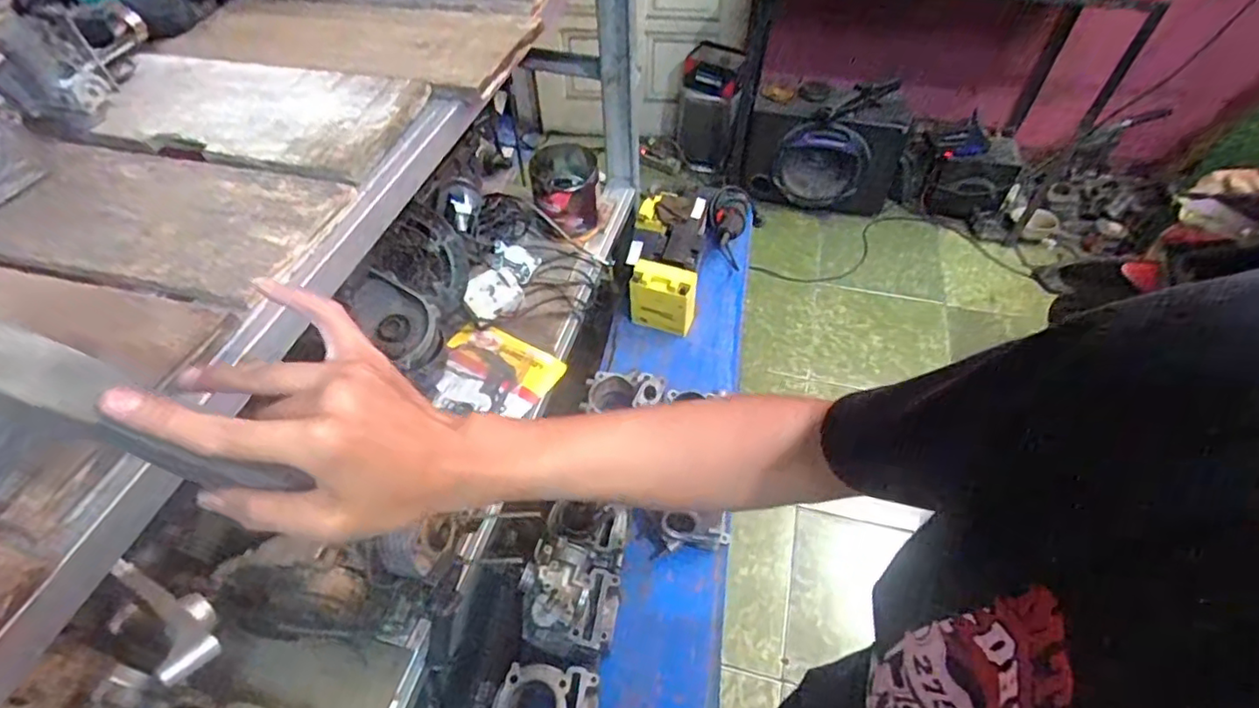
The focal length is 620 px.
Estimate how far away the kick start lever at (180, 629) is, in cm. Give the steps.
Edge pixels: (120, 558), (170, 687)
Actual span: about 15.1 cm
Apparent span = sqrt((170 - 120)^2 + (687 - 558)^2) = 138 px
Distance from the camera = focal length * actual span / apparent span = 620 * 15.1 / 138 = 67.8 cm
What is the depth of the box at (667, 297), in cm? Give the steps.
Edge pixels: (628, 288), (696, 305)
Actual span: about 13.6 cm
Apparent span = sqrt((696 - 628)^2 + (305 - 288)^2) = 70 px
Distance from the camera = focal length * actual span / apparent span = 620 * 13.6 / 70 = 120.5 cm
